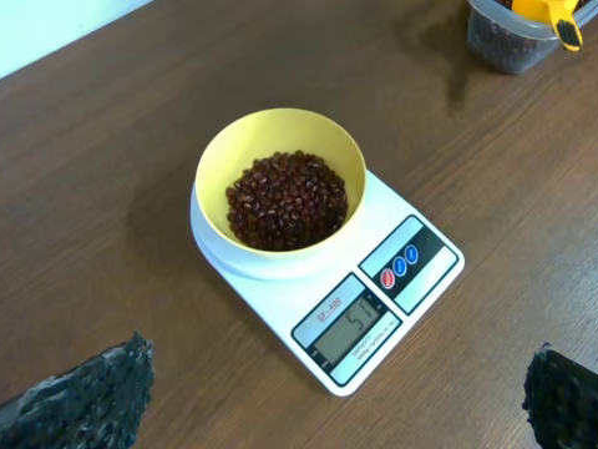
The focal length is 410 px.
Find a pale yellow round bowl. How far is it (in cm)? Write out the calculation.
Location: (285, 130)
Opposite edges: (196, 183), (364, 183)
Apparent size = 364 - 196 = 168 px
True size ≈ 12.0 cm
Depth = focal length * true size / apparent size = 410 * 12.0 / 168 = 29.3 cm
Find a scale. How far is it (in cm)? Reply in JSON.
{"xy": [340, 303], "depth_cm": 31.1}
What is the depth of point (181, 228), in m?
0.36
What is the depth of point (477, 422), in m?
0.30
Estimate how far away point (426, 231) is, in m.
0.34
